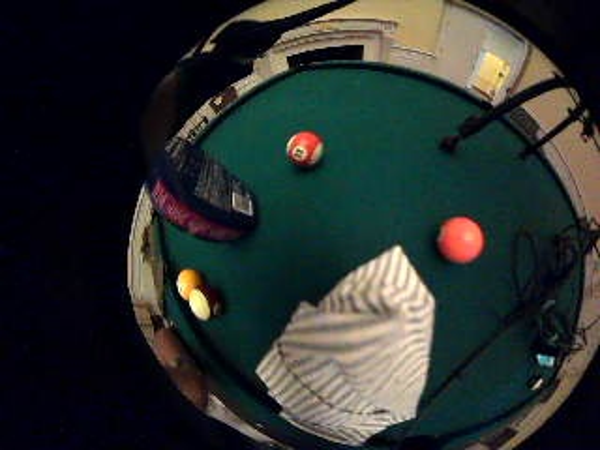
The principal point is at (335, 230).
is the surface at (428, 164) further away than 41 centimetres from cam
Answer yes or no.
no
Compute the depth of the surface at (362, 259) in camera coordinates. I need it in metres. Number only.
0.177
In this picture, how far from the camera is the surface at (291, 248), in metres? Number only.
0.193
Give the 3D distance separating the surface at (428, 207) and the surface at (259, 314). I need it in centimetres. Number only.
29.3
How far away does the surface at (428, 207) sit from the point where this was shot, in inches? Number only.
7.4
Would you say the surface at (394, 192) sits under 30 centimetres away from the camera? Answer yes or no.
yes
